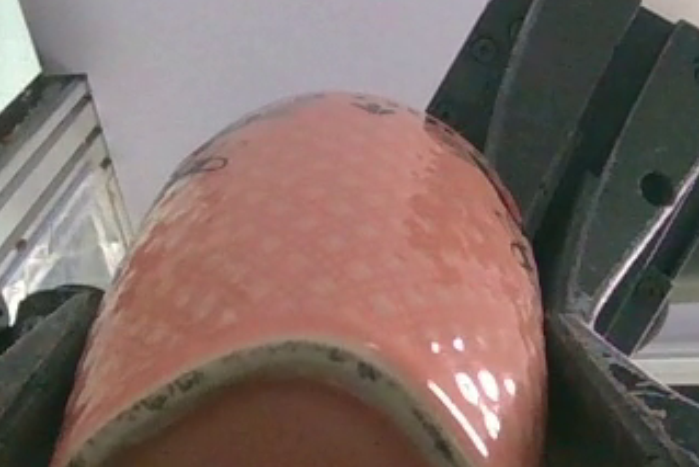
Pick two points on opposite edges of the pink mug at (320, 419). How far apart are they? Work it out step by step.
Real size: about 5.1 cm
Edges: (78, 381), (539, 454)
Size in the image = sqrt((539 - 78)^2 + (454 - 381)^2) = 467 px
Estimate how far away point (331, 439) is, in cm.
8.9
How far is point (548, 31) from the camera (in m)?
0.205
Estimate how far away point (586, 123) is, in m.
0.199
